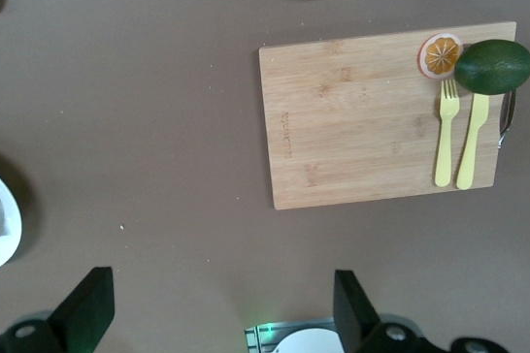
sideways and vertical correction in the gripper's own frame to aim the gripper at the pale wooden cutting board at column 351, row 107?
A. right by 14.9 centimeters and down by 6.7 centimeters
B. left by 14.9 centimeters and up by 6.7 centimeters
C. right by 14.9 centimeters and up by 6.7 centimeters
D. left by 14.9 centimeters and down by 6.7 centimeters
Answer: C. right by 14.9 centimeters and up by 6.7 centimeters
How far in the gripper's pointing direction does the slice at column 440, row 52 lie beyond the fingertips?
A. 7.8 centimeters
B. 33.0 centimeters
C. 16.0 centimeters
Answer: B. 33.0 centimeters
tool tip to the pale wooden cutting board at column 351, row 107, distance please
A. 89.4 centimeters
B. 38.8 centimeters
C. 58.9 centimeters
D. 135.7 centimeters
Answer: B. 38.8 centimeters
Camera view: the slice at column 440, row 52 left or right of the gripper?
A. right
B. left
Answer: A. right
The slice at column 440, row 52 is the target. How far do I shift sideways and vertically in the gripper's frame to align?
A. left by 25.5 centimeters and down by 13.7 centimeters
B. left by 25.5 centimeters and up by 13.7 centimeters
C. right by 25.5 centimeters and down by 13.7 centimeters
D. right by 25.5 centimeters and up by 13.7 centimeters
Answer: D. right by 25.5 centimeters and up by 13.7 centimeters
